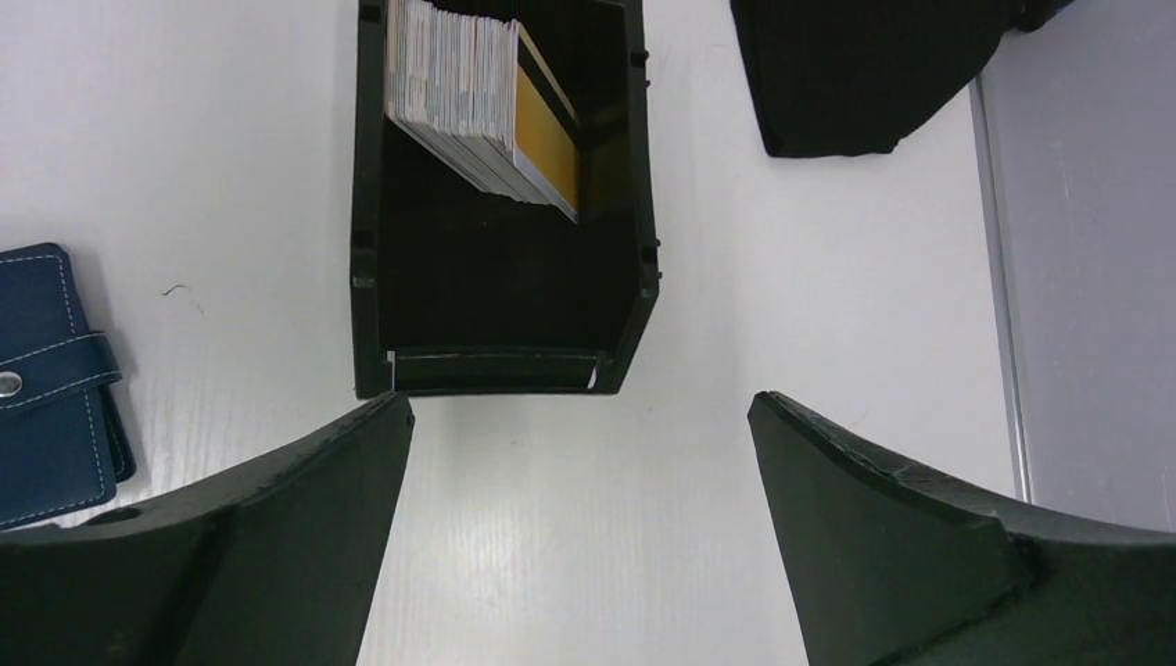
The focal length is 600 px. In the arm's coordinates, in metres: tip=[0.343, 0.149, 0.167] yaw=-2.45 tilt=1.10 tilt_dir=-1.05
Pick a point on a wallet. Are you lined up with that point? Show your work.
Wallet: pixel (67, 458)
Where the gripper would land if lowered vertically: (481, 424)
Error right in the picture ≈ -0.160 m
Error up in the picture ≈ -0.016 m
Picture right, in the arm's axes = (cos(yaw), sin(yaw)) = (cos(-2.45), sin(-2.45)) = (-0.770, -0.638)
Picture up, in the arm's axes = (-sin(yaw), cos(yaw)) = (0.638, -0.770)
Move = error right * picture right + error up * picture up = -0.160 * (-0.770, -0.638) + (-0.016) * (0.638, -0.770) = (0.113, 0.114) m
Goal = tip + move = (0.343, 0.149) + (0.113, 0.114) = (0.456, 0.263) m
Distance to move = sqrt(0.113^2 + 0.114^2) = 0.161 m
Lined up (within 0.02 m)? 0.161 >= 0.02, so no
